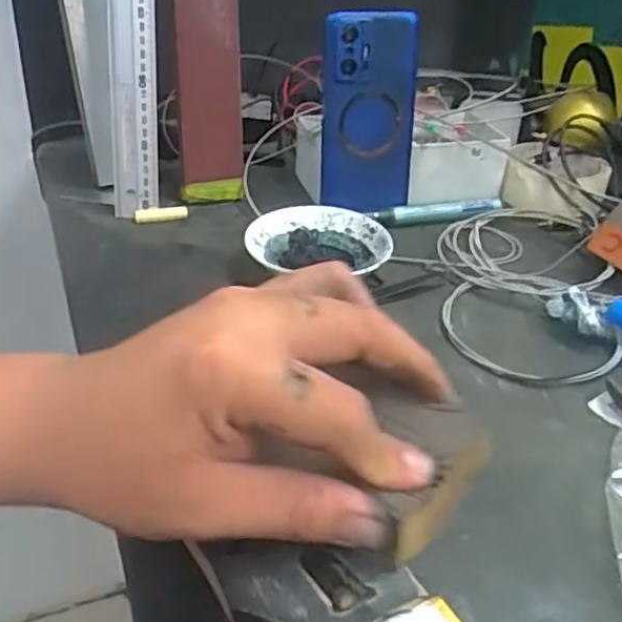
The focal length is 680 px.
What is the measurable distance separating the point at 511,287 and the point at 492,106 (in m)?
0.228

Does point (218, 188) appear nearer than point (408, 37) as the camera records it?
No

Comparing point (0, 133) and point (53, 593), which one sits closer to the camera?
point (0, 133)

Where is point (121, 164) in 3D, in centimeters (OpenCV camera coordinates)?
(-15.6, -12.0, 55.2)

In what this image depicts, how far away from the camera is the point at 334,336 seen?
253mm

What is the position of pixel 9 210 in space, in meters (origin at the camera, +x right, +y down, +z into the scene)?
(-0.351, -0.117, 0.781)

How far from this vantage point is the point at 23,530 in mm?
994

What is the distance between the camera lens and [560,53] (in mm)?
789

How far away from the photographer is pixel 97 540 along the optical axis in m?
1.023

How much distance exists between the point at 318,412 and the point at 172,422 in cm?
4.7

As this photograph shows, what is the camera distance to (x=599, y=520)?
0.337 m

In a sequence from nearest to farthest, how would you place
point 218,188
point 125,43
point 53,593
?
point 125,43 → point 218,188 → point 53,593

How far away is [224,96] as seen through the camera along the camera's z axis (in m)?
0.587

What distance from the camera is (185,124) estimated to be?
0.597 metres

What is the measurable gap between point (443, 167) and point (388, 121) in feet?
0.278

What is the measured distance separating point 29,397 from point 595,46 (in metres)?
0.733

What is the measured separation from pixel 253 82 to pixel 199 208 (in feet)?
0.743

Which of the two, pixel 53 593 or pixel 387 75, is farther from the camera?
pixel 53 593

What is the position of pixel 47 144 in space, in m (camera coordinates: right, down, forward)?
(-0.269, -0.170, 0.684)

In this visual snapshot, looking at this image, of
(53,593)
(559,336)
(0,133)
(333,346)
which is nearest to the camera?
(333,346)

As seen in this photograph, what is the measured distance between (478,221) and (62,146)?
0.420 m

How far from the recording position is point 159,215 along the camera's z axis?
0.562 m

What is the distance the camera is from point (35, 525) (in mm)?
995
